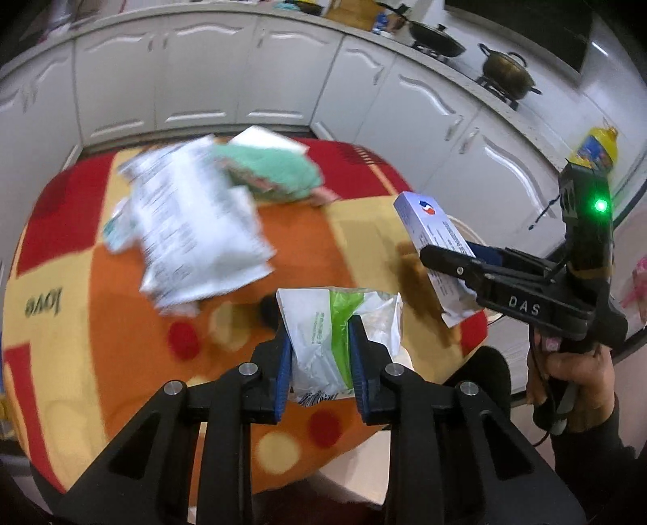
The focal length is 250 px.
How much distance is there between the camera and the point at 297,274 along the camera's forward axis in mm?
227

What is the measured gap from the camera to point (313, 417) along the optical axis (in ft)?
0.522

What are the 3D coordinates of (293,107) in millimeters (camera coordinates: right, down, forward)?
(-153, -920, 1256)

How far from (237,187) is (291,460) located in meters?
0.247

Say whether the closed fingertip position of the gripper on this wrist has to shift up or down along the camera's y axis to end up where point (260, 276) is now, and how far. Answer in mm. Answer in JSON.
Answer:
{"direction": "up", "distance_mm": 26}

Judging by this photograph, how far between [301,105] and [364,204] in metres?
1.286

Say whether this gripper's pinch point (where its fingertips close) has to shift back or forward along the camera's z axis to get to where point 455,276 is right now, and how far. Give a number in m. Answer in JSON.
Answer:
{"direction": "forward", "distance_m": 0.022}

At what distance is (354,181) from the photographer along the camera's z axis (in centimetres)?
34.4

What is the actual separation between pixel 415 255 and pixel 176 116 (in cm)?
136.0

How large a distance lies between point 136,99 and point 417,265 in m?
1.402

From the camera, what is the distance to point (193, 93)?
36.17 inches

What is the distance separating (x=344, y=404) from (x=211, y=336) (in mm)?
115

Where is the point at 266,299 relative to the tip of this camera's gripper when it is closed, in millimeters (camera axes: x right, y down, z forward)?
(-44, -5, 73)

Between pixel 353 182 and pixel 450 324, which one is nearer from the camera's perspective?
pixel 450 324

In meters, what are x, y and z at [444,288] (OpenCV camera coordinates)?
(0.096, 0.019, 0.175)

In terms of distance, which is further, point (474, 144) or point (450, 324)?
point (474, 144)

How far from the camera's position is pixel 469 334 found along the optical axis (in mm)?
253

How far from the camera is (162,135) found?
3.390ft

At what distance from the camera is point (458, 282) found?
6.52 inches

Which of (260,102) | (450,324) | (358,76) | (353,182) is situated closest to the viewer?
(450,324)

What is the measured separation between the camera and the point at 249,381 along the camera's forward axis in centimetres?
7.2

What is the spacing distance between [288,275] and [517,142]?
2.335 feet

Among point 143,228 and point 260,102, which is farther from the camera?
point 260,102

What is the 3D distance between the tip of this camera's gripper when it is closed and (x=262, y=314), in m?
0.080

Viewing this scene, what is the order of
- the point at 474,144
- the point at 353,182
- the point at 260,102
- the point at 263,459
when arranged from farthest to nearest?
the point at 260,102 → the point at 474,144 → the point at 353,182 → the point at 263,459

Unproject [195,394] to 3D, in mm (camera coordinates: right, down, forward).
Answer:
(-42, 44, 67)

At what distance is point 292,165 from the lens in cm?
23.3
